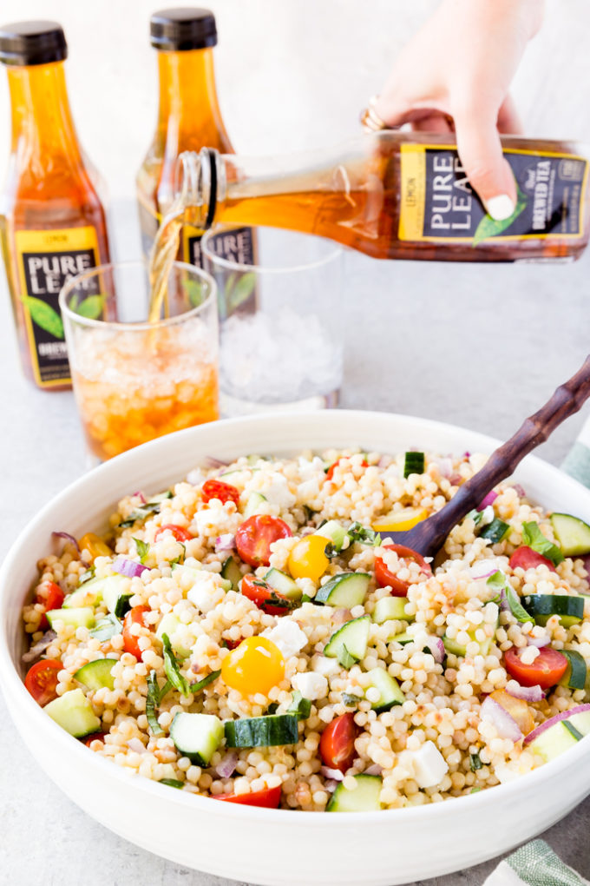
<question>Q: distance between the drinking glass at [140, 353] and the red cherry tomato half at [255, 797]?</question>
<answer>11.9 inches</answer>
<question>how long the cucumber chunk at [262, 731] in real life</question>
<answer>1.1 inches</answer>
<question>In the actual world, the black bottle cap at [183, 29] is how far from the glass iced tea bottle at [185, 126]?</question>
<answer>2.6 inches</answer>
